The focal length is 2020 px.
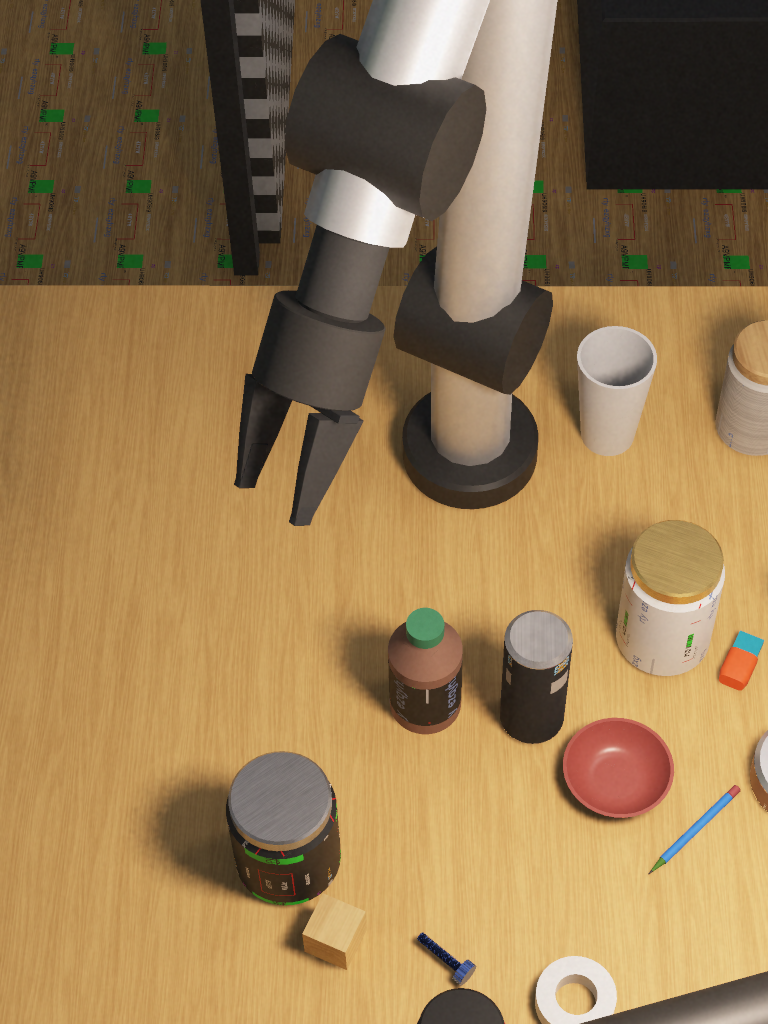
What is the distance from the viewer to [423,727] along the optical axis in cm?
166.2

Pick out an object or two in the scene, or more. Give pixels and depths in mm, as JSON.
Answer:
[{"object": "jar", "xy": [670, 597], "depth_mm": 1595}]

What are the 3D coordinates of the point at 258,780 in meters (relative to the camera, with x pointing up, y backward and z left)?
(-0.202, -1.526, 0.095)

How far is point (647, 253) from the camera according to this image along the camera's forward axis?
10.417 feet

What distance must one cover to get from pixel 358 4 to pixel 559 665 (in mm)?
2187

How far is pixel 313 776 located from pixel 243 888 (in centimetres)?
13.5

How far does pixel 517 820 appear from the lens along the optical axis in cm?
162.8

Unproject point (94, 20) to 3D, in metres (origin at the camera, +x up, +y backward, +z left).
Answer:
(0.847, -3.491, 0.499)

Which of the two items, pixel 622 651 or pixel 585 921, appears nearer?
pixel 585 921

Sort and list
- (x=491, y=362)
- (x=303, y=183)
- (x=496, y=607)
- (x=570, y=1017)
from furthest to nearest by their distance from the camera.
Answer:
(x=303, y=183) > (x=496, y=607) > (x=491, y=362) > (x=570, y=1017)

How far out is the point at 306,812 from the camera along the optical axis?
1511mm

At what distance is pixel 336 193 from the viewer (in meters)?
1.31

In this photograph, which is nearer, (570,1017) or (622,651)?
(570,1017)

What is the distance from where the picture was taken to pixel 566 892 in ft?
5.23

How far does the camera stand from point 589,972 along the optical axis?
60.48 inches

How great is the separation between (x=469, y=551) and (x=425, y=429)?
0.12 meters

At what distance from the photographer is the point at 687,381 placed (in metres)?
1.87

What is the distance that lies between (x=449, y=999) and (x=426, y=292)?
0.56 m
